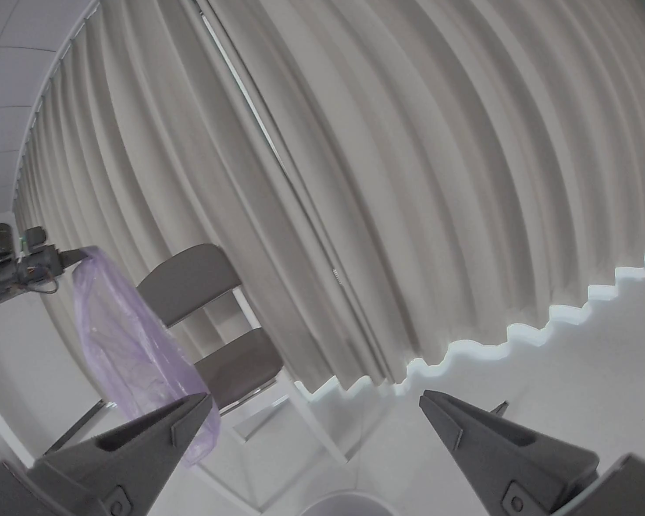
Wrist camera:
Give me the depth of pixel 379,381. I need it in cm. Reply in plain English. The scene depth at pixel 379,381 is 79.0 cm.
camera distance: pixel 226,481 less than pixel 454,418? No
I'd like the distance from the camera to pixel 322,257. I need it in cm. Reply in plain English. Pixel 322,257 lies at roughly 69.6 cm from the camera.
